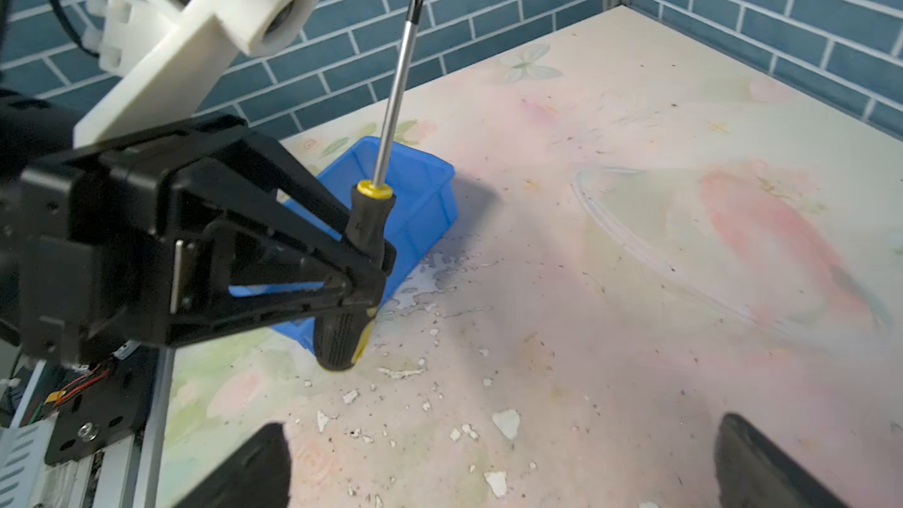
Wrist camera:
1. Which direction and how far sideways to align the fingertips with the screwdriver seen at (x=372, y=202) (meters)?
0.049 m left.
2. how far ahead along the gripper direction is the screwdriver seen at (x=372, y=202)
(Unit: meters)
0.098 m.
